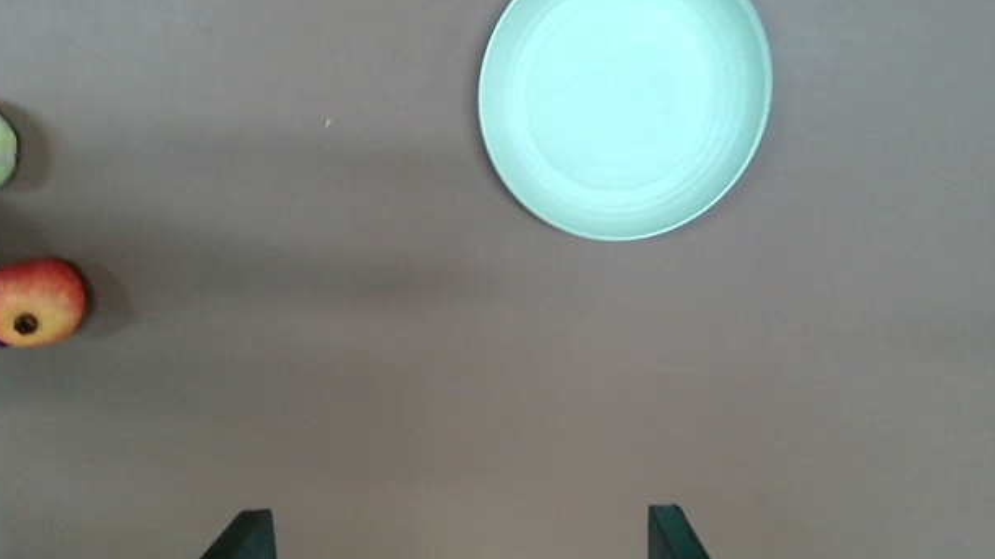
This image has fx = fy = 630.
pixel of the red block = no red block visible
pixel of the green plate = (626, 89)
